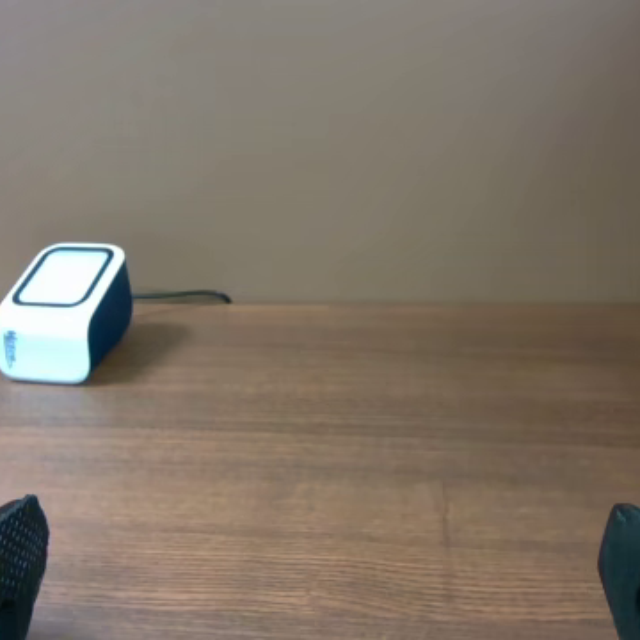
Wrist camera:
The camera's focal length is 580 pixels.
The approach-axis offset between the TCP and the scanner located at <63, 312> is 0.367 m.
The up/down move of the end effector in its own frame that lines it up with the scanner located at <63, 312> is 0.124 m down.
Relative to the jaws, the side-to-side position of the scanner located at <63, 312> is 0.221 m left.
